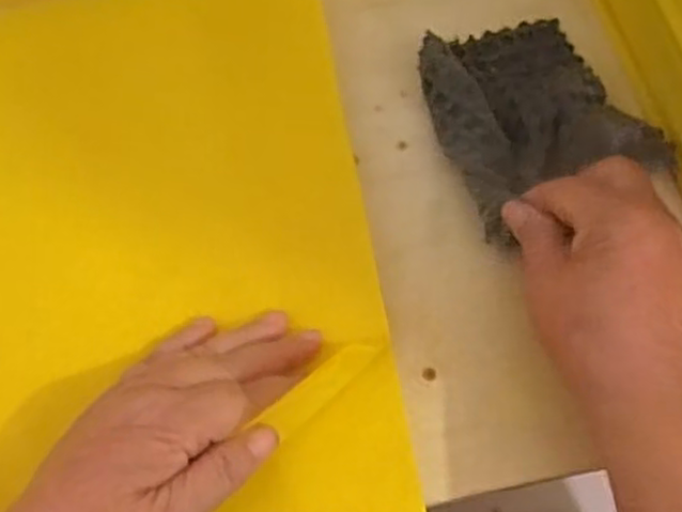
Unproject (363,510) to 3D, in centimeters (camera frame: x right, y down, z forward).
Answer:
(0.9, 10.7, 31.3)

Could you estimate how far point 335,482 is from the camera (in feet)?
1.034

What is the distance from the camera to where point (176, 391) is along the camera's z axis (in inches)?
11.61

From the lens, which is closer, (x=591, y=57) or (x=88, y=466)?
(x=88, y=466)

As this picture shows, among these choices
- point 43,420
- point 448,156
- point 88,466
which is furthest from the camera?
point 448,156

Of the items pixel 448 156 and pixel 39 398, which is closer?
pixel 39 398

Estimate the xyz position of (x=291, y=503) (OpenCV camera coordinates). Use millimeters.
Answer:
(-21, 104, 311)

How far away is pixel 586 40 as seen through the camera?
45.6 cm

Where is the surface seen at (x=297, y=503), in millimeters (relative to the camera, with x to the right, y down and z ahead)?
(-18, 104, 311)

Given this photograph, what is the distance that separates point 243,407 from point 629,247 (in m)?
0.168

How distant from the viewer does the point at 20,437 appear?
1.072ft

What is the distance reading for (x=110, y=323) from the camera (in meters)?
0.356

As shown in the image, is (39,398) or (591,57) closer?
(39,398)

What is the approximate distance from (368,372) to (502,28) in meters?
0.239

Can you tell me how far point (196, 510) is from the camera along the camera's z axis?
0.913ft

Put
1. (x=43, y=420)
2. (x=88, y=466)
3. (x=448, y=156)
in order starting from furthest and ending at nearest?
(x=448, y=156), (x=43, y=420), (x=88, y=466)

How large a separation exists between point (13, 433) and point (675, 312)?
28.5 cm

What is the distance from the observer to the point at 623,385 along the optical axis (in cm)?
29.7

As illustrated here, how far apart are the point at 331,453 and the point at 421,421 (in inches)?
2.33

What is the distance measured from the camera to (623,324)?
302 mm

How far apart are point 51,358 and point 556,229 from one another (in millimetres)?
236

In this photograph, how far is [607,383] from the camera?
30.1 cm

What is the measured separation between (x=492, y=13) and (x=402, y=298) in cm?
19.1
